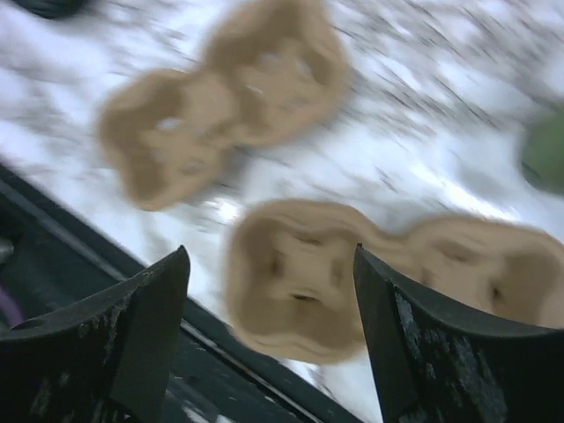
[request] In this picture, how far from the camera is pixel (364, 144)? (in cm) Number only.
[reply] 29.0
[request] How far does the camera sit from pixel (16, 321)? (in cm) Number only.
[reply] 37.5
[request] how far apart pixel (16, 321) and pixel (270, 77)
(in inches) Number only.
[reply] 14.8
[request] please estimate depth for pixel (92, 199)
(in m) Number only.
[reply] 0.347
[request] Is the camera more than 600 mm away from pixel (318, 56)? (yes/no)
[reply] no
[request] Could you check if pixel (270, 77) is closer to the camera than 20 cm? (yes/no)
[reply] no
